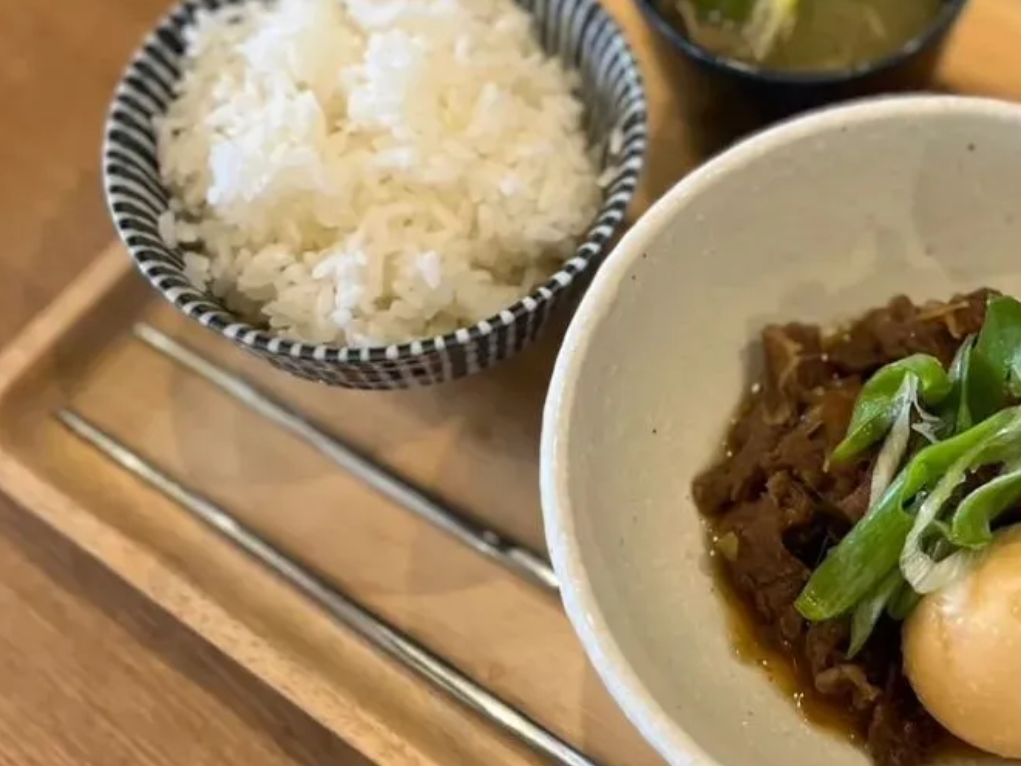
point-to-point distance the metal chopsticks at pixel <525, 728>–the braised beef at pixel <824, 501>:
76 millimetres
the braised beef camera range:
460 millimetres
